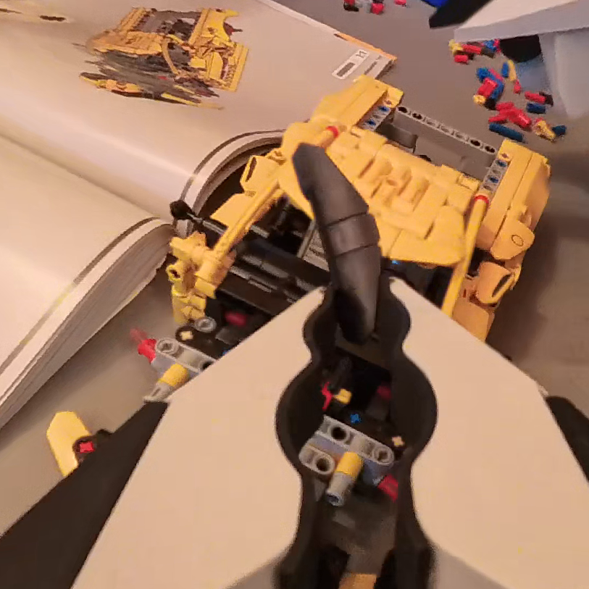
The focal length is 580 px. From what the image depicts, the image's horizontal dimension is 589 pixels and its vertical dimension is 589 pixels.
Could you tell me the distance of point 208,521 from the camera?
0.07m

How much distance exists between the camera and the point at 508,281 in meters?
0.23

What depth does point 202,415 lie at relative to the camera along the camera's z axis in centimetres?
9.3

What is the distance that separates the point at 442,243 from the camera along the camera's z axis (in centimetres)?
19.6

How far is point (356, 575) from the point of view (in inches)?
6.83

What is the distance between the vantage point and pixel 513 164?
0.904 ft

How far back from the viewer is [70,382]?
0.22 meters

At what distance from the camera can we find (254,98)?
358 mm
